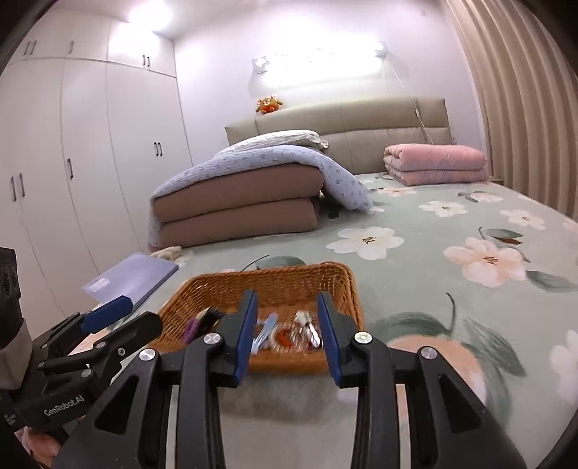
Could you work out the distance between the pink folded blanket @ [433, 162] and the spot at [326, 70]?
Approximately 1.258 m.

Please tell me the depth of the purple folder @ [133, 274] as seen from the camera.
The camera is 0.511 m from the purple folder @ [133, 274].

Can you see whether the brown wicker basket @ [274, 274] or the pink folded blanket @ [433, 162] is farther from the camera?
The pink folded blanket is further.

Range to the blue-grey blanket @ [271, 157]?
I'd estimate 0.658 m.

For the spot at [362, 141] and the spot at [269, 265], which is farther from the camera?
That would be the spot at [362, 141].

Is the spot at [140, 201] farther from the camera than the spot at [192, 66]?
No

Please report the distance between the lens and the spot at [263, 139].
I'd say 1.205 m.

